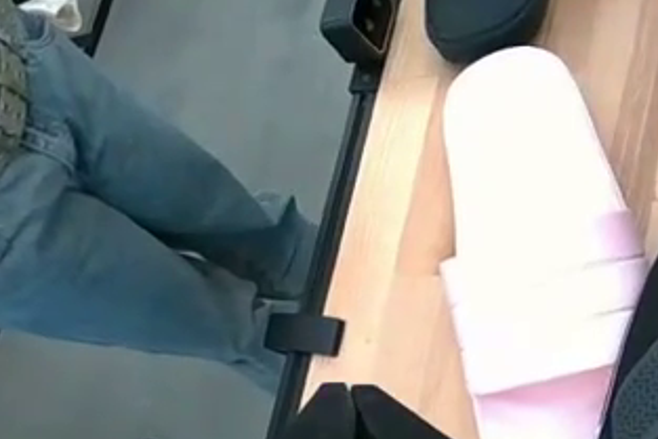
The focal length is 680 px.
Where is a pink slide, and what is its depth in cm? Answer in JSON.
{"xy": [528, 246], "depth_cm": 33.5}
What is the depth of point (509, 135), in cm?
37.7
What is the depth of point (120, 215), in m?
0.848
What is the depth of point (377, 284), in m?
0.440
